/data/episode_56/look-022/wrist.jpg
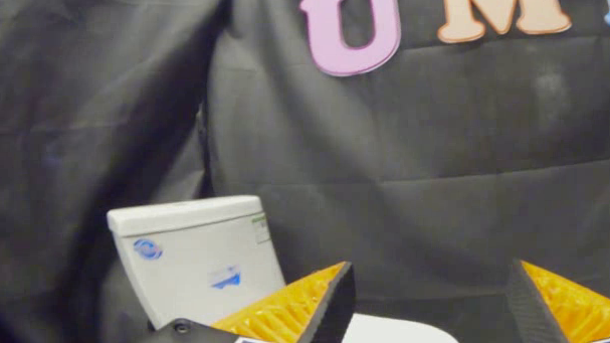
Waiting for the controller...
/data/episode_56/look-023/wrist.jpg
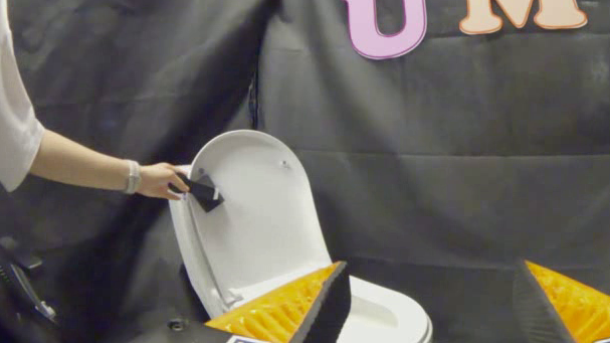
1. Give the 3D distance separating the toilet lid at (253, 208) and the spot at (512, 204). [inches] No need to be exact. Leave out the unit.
26
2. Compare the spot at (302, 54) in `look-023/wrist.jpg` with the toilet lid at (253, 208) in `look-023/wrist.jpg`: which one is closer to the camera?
toilet lid at (253, 208) in `look-023/wrist.jpg`
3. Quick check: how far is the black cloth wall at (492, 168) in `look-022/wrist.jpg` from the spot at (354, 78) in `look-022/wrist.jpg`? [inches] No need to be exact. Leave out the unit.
17
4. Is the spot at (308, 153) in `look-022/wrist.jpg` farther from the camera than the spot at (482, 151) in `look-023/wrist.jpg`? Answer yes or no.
Yes
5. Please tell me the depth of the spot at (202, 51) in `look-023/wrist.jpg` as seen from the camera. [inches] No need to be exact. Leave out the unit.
37
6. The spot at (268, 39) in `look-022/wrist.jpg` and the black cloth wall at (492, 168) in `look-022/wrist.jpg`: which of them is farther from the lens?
spot at (268, 39) in `look-022/wrist.jpg`
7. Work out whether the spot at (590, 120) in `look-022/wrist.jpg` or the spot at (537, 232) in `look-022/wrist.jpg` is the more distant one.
spot at (537, 232) in `look-022/wrist.jpg`
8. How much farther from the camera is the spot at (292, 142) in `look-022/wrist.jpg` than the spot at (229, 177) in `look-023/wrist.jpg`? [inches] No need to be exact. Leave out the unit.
7
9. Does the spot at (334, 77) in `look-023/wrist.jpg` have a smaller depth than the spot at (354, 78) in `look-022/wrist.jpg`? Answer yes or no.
No
